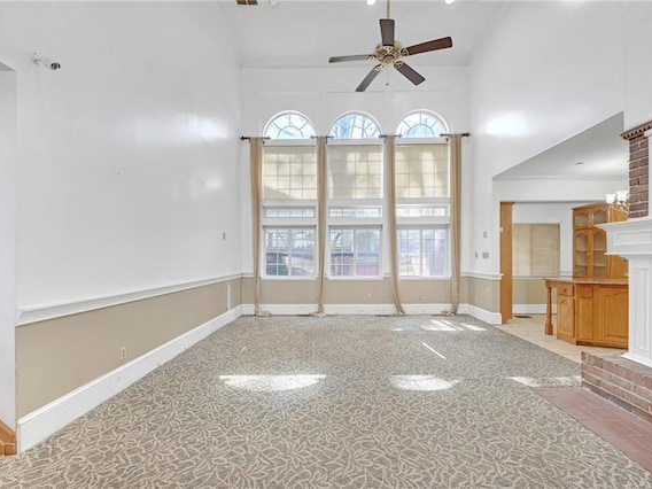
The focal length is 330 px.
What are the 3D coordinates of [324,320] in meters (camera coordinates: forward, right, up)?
(6.46, -0.03, -1.48)

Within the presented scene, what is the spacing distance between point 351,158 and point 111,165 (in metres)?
5.03

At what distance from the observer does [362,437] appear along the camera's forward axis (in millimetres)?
2303

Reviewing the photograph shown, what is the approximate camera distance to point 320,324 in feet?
20.1

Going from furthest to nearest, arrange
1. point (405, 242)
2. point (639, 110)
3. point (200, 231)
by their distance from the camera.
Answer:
point (405, 242), point (200, 231), point (639, 110)

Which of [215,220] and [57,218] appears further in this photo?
[215,220]

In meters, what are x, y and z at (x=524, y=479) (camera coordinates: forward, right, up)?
(1.89, 1.12, -1.33)

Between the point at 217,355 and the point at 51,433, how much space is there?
6.34ft

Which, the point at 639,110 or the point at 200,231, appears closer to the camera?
the point at 639,110

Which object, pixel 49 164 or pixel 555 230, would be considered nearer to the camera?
pixel 49 164

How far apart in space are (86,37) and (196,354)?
343 cm

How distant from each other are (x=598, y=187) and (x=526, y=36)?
2992 millimetres

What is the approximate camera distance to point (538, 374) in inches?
139

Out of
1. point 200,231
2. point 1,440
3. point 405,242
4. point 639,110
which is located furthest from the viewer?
point 405,242

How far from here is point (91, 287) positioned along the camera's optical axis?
8.97 ft

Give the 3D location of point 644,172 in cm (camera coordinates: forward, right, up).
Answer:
(279, 267, 60)

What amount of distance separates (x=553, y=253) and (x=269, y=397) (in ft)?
25.0

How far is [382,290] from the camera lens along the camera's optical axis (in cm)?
717

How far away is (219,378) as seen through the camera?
11.2ft

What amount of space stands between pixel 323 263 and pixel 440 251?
257 cm

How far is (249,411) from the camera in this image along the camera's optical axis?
8.84 ft

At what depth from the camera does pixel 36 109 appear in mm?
2297

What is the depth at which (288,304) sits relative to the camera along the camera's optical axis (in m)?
7.17
